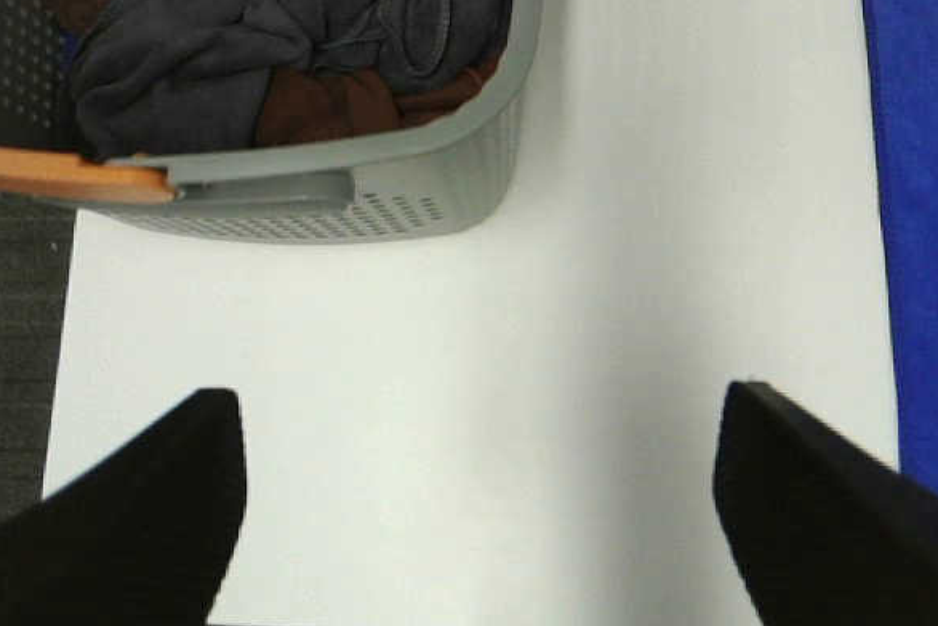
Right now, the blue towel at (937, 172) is 15 in from the gripper tips.
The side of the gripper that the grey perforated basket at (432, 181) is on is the left.
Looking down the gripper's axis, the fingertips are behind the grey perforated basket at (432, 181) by 7 in.
